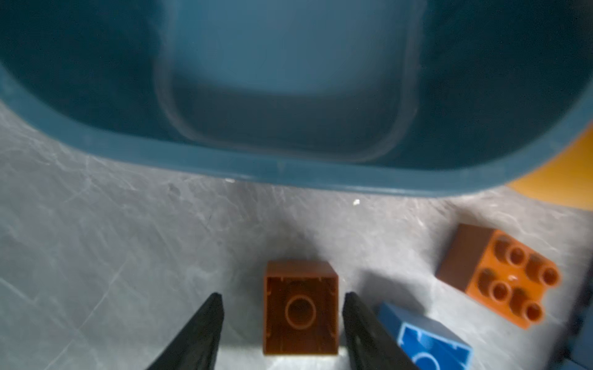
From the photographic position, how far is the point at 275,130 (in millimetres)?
111

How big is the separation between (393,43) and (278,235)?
11.6 cm

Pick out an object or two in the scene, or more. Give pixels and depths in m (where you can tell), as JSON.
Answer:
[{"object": "teal tub", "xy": [288, 176]}, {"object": "brown brick", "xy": [299, 308], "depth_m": 0.095}]

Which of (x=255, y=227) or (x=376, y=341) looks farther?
(x=255, y=227)

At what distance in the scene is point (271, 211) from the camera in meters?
0.112

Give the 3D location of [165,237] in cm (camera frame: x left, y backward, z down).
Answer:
(6.6, -11.1, 2.6)

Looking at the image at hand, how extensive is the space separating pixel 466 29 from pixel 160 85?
14.4 centimetres

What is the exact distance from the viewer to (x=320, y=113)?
0.366ft

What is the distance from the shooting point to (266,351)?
0.281 feet

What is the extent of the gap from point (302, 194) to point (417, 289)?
0.078 meters

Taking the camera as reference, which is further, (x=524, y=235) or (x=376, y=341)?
(x=524, y=235)

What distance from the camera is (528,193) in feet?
0.348

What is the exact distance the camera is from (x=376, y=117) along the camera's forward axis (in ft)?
0.364

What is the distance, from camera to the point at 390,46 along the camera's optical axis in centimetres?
11.3

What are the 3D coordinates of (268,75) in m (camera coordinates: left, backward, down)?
(0.011, -0.113, -0.056)

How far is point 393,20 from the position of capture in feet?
0.372

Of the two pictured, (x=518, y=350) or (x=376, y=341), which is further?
(x=518, y=350)

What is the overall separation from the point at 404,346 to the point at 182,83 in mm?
160
